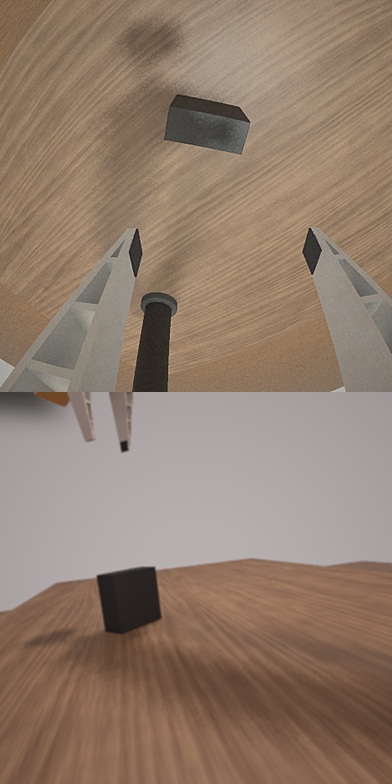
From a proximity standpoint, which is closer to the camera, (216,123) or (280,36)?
(216,123)

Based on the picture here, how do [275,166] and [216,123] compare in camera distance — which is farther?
[275,166]

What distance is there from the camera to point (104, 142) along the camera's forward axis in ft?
1.34

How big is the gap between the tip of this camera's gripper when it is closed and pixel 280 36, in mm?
339

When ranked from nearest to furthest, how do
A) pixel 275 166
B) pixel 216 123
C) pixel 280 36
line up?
pixel 216 123 → pixel 280 36 → pixel 275 166

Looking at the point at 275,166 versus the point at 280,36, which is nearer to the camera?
the point at 280,36

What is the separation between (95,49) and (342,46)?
1.238 ft

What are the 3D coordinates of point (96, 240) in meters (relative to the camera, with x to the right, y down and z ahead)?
(-0.205, 0.091, 0.514)

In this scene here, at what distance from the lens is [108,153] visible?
41.9 cm

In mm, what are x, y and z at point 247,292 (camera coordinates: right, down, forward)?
(121, 227, 586)

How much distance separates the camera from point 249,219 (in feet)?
1.58

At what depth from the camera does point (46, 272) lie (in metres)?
0.58

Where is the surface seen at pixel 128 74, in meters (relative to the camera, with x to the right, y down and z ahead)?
(-0.101, -0.179, 0.355)

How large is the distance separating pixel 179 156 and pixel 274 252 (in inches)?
10.93

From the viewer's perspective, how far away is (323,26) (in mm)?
306

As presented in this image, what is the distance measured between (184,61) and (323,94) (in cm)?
21.9

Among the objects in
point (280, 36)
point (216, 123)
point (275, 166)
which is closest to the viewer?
point (216, 123)

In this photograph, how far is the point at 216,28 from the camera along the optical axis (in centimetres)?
32.0

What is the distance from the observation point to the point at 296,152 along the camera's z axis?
412mm

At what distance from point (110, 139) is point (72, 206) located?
0.542 feet

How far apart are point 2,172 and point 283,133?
1.762 feet

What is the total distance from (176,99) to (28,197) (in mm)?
369

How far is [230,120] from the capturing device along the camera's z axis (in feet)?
0.96

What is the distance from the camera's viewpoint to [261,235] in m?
0.50

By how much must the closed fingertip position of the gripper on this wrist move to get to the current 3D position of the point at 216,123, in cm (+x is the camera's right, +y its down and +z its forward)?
(0.9, -10.5, 17.3)
